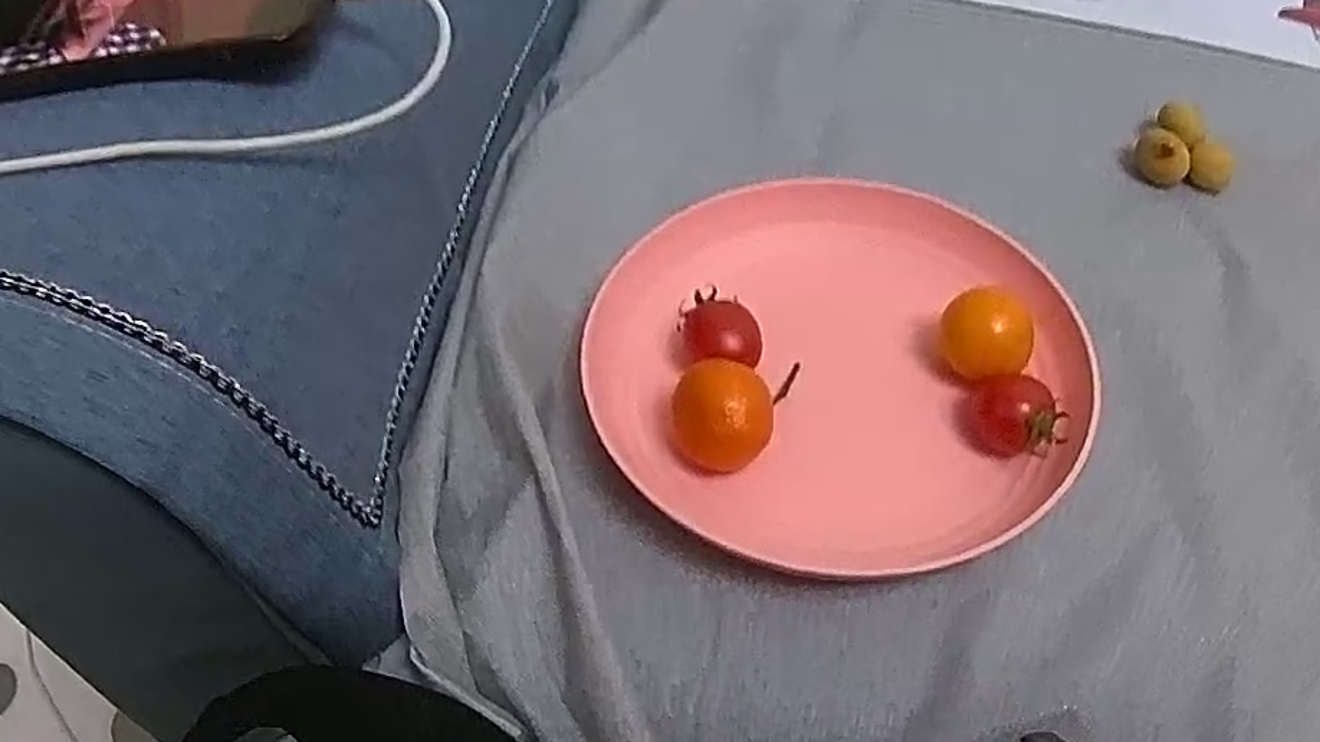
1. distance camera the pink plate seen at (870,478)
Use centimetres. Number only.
38.9
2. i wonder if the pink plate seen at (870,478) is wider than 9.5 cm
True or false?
true
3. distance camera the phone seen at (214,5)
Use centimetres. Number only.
31.5
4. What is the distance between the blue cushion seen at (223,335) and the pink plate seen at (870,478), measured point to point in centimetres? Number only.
23.0
